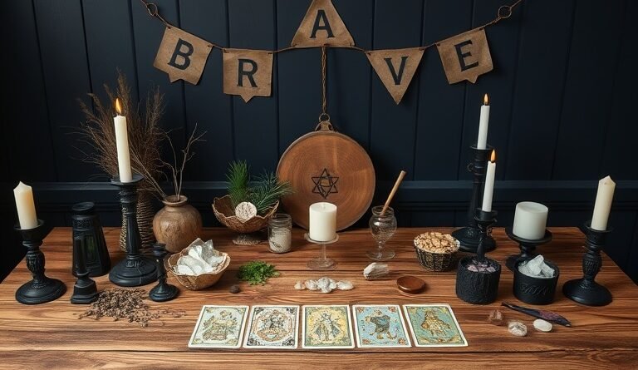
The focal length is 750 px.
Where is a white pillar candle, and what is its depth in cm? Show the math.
Location: (122, 145)
Edge pixels: (117, 99), (126, 181)
Size in pixels = √((126 - 117)² + (181 - 99)²) = 82 px
Physical size ≈ 12.9 cm
Depth = focal length × physical size / size in pixels = 750 × 12.9 / 82 = 118.0 cm
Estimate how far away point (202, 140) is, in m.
1.413
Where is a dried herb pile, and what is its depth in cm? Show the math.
Location: (126, 307)
Edge pixels: (90, 304), (184, 313)
Size in pixels = √((184 - 90)² + (313 - 304)²) = 94 px
Physical size ≈ 14.5 cm
Depth = focal length × physical size / size in pixels = 750 × 14.5 / 94 = 115.7 cm
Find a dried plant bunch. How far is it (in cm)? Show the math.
Location: (135, 129)
Edge pixels: (104, 85), (155, 190)
Size in pixels = √((155 - 104)² + (190 - 85)²) = 117 px
Physical size ≈ 20.8 cm
Depth = focal length × physical size / size in pixels = 750 × 20.8 / 117 = 133.3 cm
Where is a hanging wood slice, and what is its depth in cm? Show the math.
Location: (327, 175)
Edge pixels: (291, 144), (365, 210)
Size in pixels = √((365 - 291)² + (210 - 144)²) = 99 px
Physical size ≈ 18.7 cm
Depth = focal length × physical size / size in pixels = 750 × 18.7 / 99 = 141.7 cm
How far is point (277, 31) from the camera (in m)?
1.354
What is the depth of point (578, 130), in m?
1.414
